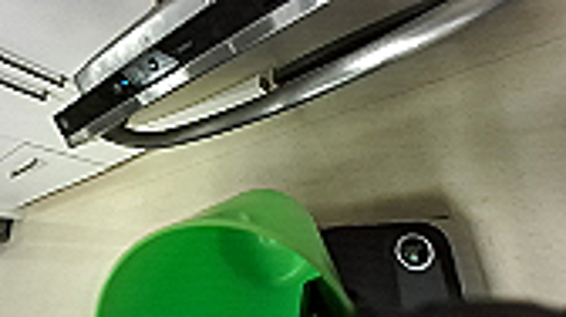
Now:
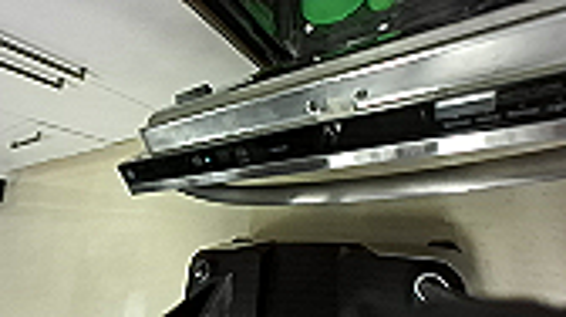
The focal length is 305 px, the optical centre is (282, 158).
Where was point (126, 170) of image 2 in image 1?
[60, 120]
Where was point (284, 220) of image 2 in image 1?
hidden
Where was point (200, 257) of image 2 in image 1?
hidden
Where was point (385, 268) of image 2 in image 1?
[363, 236]
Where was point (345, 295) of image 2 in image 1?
hidden
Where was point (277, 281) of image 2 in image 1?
hidden
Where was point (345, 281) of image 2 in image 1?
hidden
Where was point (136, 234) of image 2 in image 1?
hidden
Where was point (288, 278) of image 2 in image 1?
hidden
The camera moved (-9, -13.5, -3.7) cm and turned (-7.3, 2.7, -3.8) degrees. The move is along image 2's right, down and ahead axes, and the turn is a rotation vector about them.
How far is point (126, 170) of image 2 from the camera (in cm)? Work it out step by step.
Same point in image 1: (60, 120)
Lens distortion: small
Without the rotation = (60, 120) rotated by (7.3, -2.7, 3.8) degrees = (35, 61)
Disparity in y = 61 - 170 = -109 px
Pixels from centre = 61 - 158 = -97 px
Depth = (focal length * move down - pixels from centre * move ahead) / disparity = (305 * (-13.5) - (-97) * (-3.7)) / (-109) = (-4117.5 - 358.9) / (-109) = -4476.4 / (-109) = 41.1 cm
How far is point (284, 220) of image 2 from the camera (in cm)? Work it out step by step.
Same point in image 1: hidden, so can't triangulate
Depth by eye: about 101.9 cm
